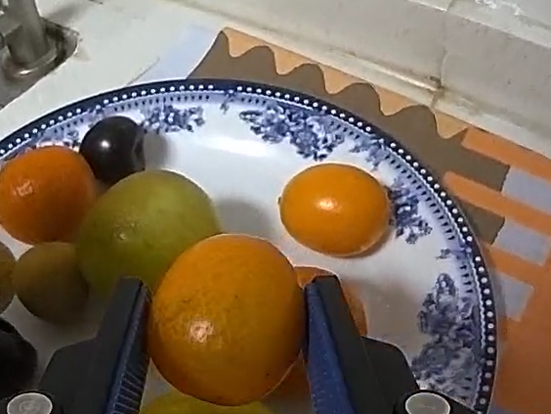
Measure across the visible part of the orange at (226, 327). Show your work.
True size ≈ 3.3 cm
Endpoints: (221, 404), (233, 234)
Size in pixels = sqrt((233 - 221)^2 + (404 - 234)^2) = 170 px
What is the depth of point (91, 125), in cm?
25.9
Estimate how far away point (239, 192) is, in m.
0.232
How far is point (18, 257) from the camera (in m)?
0.217
